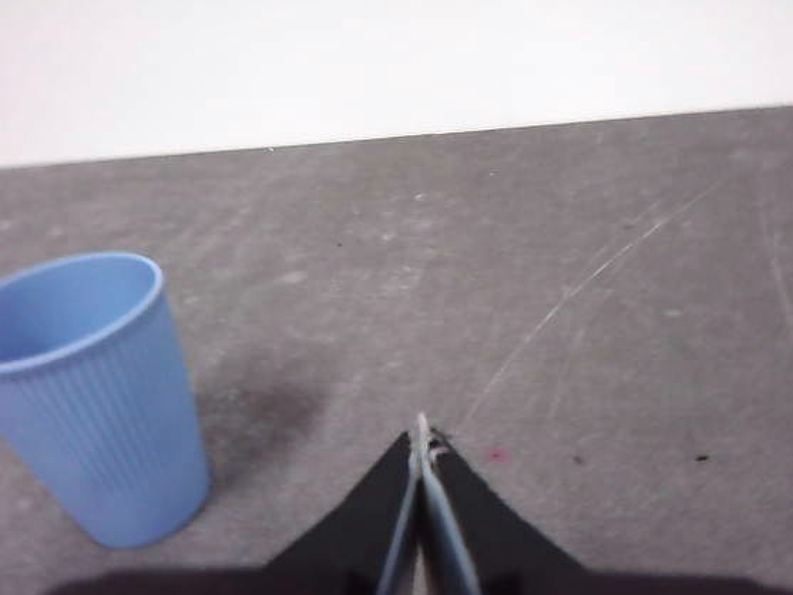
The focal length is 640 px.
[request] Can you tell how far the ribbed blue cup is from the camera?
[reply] 0.22 m.
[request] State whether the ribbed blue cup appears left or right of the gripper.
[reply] Left.
